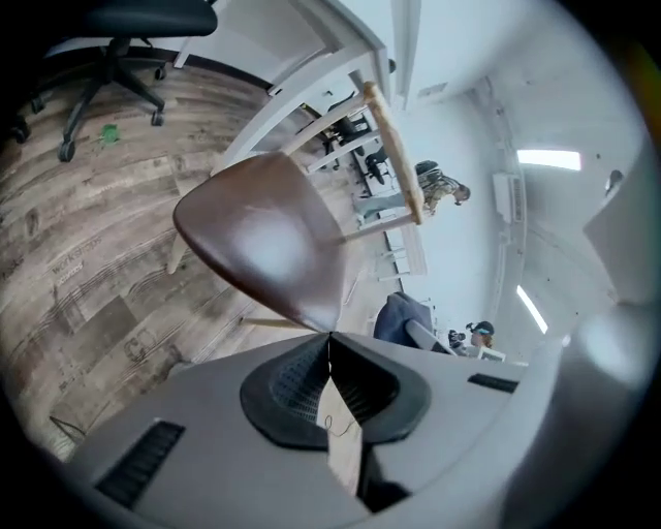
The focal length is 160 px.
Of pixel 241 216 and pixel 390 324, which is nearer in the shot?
pixel 241 216

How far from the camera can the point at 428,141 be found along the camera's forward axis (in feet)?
7.964

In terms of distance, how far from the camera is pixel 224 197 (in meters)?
0.195

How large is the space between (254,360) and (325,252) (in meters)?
0.343

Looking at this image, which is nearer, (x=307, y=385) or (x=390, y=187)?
(x=307, y=385)

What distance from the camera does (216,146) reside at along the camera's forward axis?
566 mm

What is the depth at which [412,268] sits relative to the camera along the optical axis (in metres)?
2.065

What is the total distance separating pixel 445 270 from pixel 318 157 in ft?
12.494

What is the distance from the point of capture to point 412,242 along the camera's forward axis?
190.6 centimetres

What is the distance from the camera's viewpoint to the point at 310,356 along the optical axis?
8.3cm

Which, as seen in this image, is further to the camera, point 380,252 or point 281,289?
point 380,252

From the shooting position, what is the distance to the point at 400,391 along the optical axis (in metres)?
0.046

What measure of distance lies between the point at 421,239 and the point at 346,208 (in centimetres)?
108.3

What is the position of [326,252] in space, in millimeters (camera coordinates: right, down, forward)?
(-3, -20, 409)

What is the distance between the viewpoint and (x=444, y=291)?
356.6 cm

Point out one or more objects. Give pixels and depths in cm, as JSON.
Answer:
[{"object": "seat", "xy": [263, 243], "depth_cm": 24.2}, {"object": "cloth", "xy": [398, 315], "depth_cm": 24.8}]

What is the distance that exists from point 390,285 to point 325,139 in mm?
2712

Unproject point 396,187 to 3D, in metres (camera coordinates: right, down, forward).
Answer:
(1.472, -1.570, 3.032)
